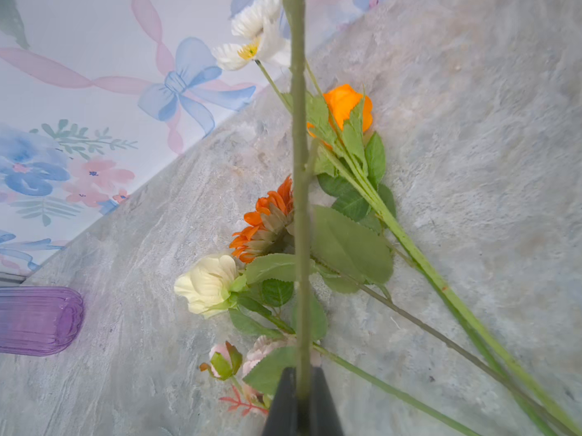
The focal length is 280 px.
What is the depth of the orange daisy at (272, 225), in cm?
25.8
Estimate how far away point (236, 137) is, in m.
0.42
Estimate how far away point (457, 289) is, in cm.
21.8
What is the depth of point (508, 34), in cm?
26.0
